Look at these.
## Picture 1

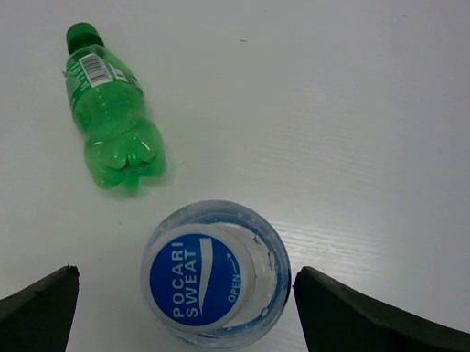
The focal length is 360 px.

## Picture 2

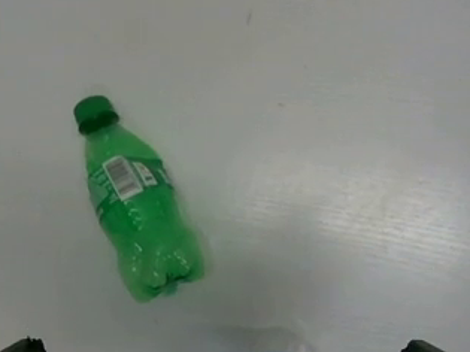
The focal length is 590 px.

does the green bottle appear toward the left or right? left
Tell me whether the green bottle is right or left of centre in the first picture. left
